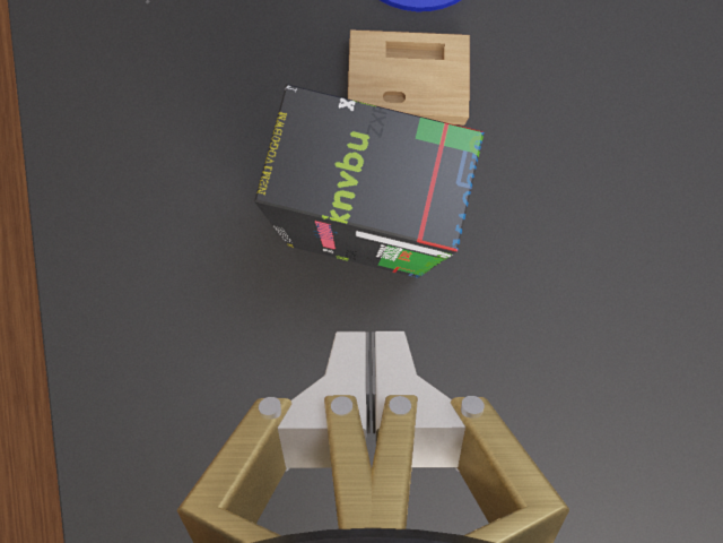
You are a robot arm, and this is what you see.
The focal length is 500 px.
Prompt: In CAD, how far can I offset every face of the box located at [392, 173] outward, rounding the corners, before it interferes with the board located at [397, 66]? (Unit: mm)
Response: 32

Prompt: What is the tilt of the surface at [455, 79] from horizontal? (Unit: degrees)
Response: 0

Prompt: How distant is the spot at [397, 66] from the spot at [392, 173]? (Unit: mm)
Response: 123

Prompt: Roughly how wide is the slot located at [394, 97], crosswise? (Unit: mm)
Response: 6

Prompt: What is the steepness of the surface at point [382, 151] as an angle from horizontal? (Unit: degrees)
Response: 0

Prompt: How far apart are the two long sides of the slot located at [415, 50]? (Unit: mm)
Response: 9

